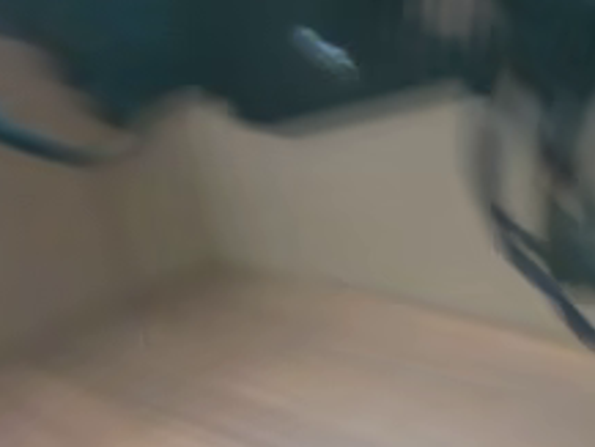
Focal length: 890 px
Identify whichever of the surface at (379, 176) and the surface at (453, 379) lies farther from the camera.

the surface at (379, 176)

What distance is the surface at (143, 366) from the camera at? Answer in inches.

37.1 inches

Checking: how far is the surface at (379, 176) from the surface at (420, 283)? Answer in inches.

4.6 inches

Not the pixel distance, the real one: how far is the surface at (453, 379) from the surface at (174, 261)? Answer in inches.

19.8 inches

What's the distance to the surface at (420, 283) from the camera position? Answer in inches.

35.8 inches

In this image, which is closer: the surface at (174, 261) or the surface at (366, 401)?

the surface at (366, 401)

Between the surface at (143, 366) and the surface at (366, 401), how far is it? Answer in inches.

10.8 inches

